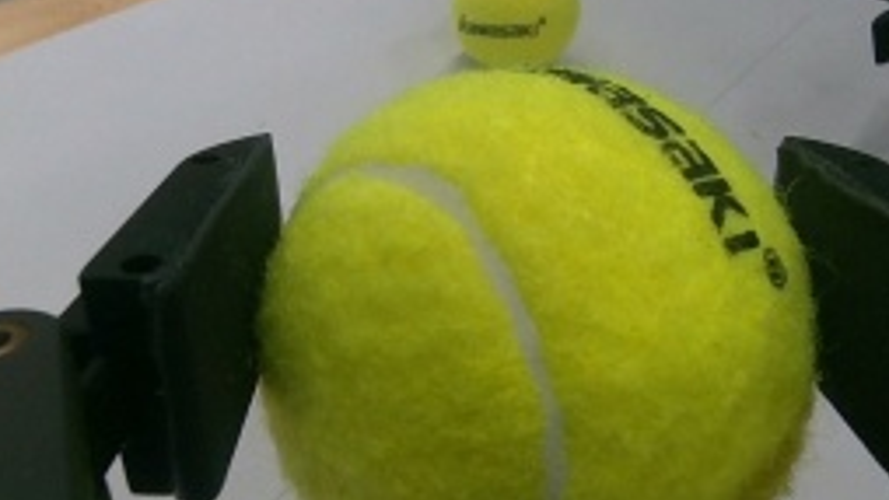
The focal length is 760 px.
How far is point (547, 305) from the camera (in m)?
0.079
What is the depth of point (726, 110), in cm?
40.1
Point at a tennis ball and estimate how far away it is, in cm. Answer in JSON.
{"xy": [540, 333], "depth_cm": 7.9}
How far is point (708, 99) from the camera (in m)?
0.407
